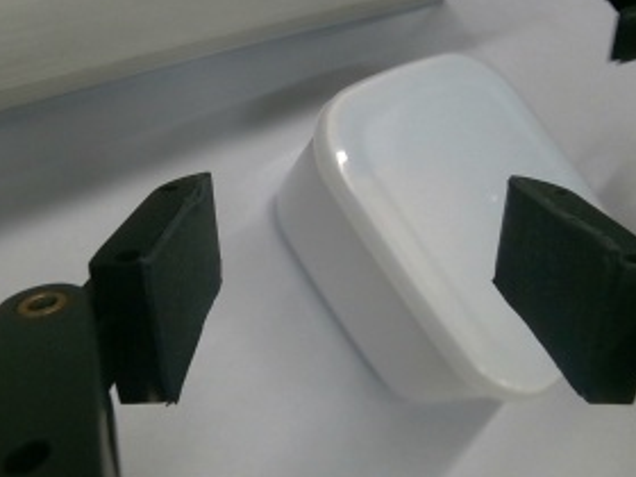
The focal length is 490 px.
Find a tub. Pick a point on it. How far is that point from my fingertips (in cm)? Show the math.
Where the fingertips would meet: pixel (349, 201), depth ~ 10.8 cm
Tub: pixel (437, 223), depth ~ 16.9 cm
Forward = object depth - fingertip depth = 16.9 - 10.8 = 6.1 cm
Right of the fingertips ~ 3.3 cm
Down from the fingertips ~ 0.5 cm
Distance = sqrt(forward**2 + right**2 + down**2) = sqrt(6.1**2 + 3.3**2 + 0.5**2) = 7.0 cm
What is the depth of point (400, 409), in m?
0.206
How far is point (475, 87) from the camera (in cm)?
21.2
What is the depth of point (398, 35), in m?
0.309
